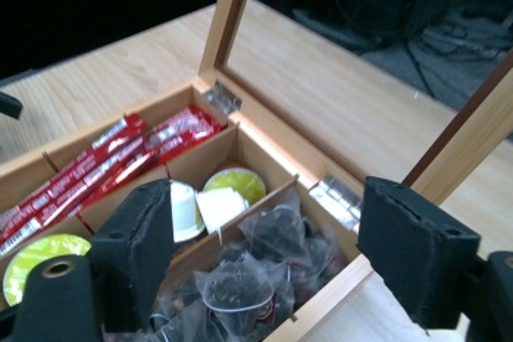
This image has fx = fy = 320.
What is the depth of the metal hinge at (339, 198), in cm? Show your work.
Physical span: about 2.0 cm
Edges: (329, 210), (349, 189)
Apparent span = sqrt((349 - 329)^2 + (210 - 189)^2) = 29 px
Depth = focal length * physical span / apparent span = 320 * 2.0 / 29 = 22.1 cm
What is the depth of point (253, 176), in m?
0.256
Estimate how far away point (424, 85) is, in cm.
139.9
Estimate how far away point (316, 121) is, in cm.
23.7
